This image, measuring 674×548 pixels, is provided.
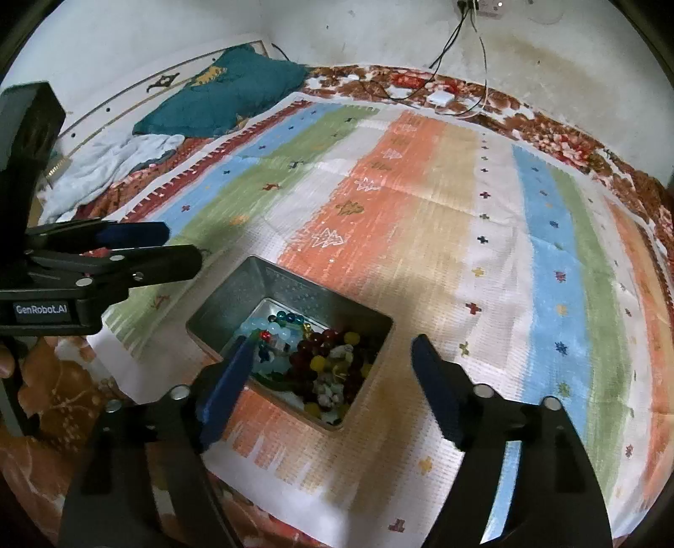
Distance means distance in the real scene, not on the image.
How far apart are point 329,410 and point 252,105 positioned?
80.0cm

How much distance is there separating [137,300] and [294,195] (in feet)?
0.916

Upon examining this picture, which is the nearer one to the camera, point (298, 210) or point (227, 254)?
point (227, 254)

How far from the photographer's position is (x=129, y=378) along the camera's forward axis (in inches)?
8.04

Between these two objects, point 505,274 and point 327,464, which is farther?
point 505,274

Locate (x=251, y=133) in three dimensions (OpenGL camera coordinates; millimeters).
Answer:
(-219, 370, -574)

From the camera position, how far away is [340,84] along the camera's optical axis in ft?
2.533

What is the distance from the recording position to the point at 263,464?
0.168 m

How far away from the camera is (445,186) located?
1.296ft

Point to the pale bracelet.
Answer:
(269, 329)

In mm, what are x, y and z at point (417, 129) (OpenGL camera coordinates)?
(199, 360, -539)

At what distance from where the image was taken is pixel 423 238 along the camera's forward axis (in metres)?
0.322

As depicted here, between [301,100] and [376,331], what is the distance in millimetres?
821

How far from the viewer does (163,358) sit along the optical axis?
0.222 m

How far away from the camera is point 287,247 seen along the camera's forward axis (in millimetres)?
317

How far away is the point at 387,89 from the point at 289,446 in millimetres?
1007

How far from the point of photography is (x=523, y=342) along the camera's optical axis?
222mm

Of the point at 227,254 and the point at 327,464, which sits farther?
the point at 227,254
